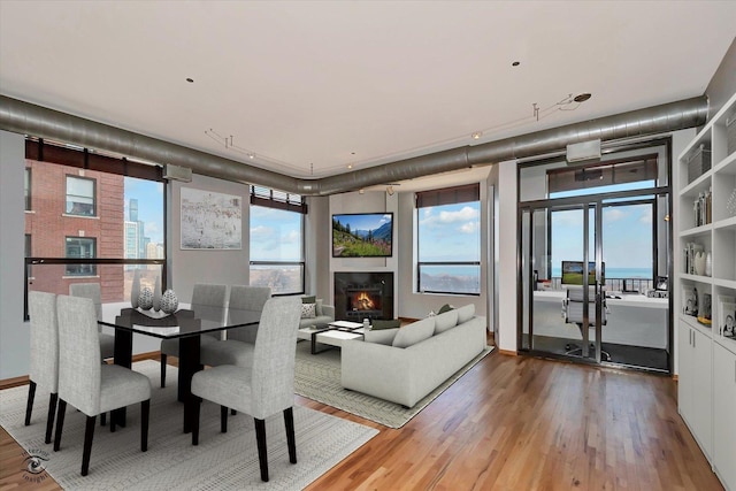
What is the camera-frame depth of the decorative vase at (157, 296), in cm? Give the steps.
Edges: (158, 276), (156, 311)
Physical size across the view ≈ 33.5 cm
Apparent size = √((158 − 156)² + (311 − 276)²) = 35 px
Focal length ≈ 360 px
Distance = focal length × physical size / apparent size = 360 × 33.5 / 35 = 344.6 cm
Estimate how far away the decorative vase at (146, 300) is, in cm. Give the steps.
Edges: (145, 286), (145, 310)
Physical size across the view ≈ 22.5 cm
Apparent size = 310 − 286 = 24 px
Distance = focal length × physical size / apparent size = 360 × 22.5 / 24 = 337.5 cm
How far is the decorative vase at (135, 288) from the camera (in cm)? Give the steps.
Edges: (137, 270), (133, 308)
Physical size across the view ≈ 37.5 cm
Apparent size = √((137 − 133)² + (308 − 270)²) = 38 px
Distance = focal length × physical size / apparent size = 360 × 37.5 / 38 = 355.3 cm
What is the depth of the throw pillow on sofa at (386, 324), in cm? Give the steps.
Edges: (371, 324), (401, 324)
Physical size across the view ≈ 37.7 cm
Apparent size = 401 − 371 = 30 px
Distance = focal length × physical size / apparent size = 360 × 37.7 / 30 = 452.4 cm
